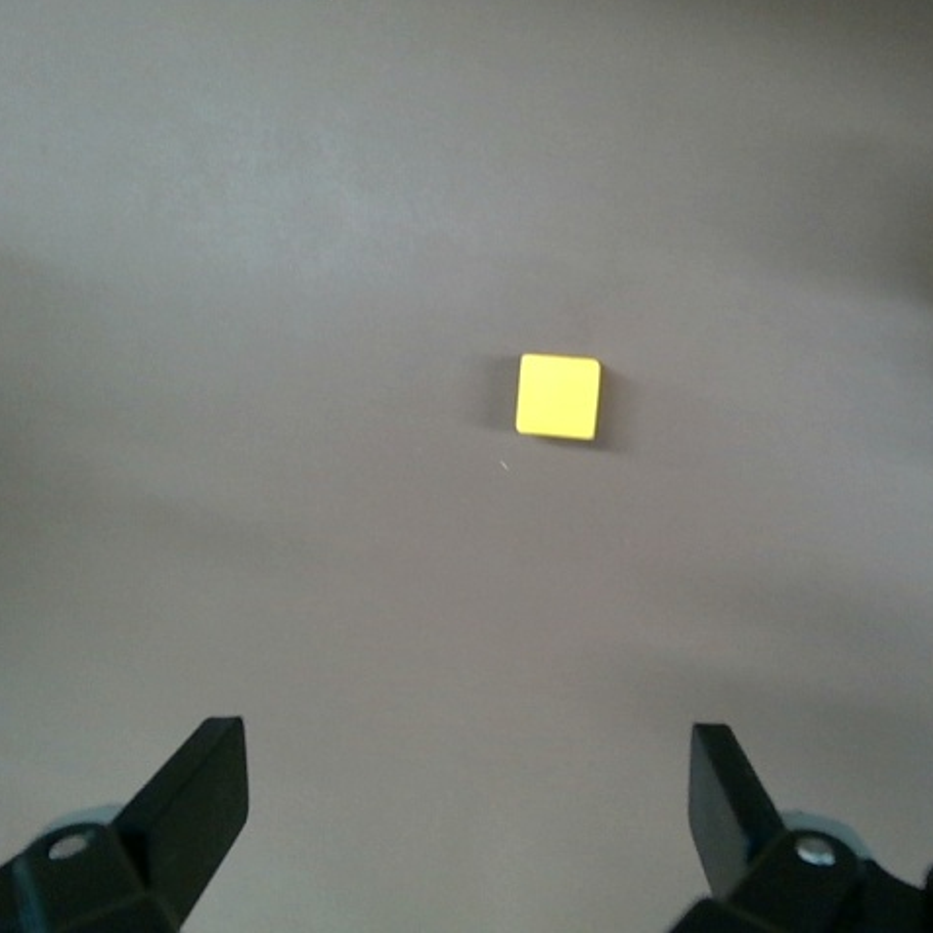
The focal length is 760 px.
> Is the closest approach of the TCP's axis to the block at (x=556, y=396) within 40 millimetres?
No.
> how far in front of the tool tip is the block at (x=556, y=396), along the approach
I need it in mm.
318
